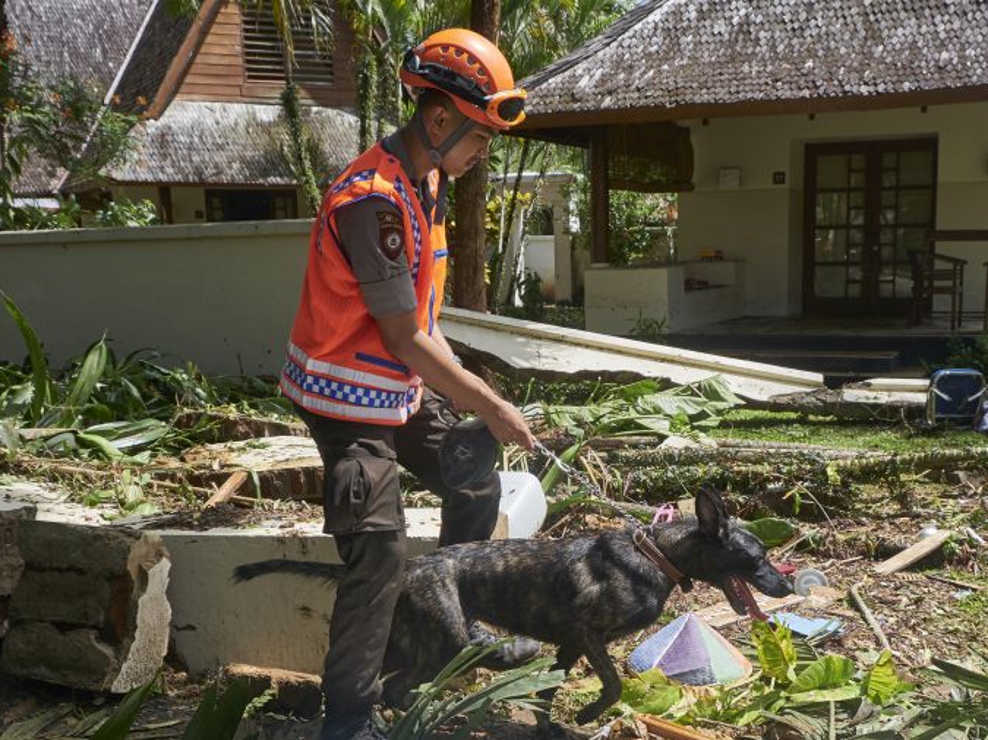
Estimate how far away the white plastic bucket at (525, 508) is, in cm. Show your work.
Opposite edges: (521, 471), (521, 538)
Physical span ≈ 28.7 cm
Span in the image = 538 − 471 = 67 px
Focal length ≈ 1260 px
Depth = focal length × physical span / span in the image = 1260 × 28.7 / 67 = 539.7 cm
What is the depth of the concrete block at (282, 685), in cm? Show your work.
Opposite edges: (224, 677), (321, 693)
Physical span ≈ 34.4 cm
Span in the image = √((321 − 224)² + (693 − 677)²) = 98 px
Depth = focal length × physical span / span in the image = 1260 × 34.4 / 98 = 442.3 cm
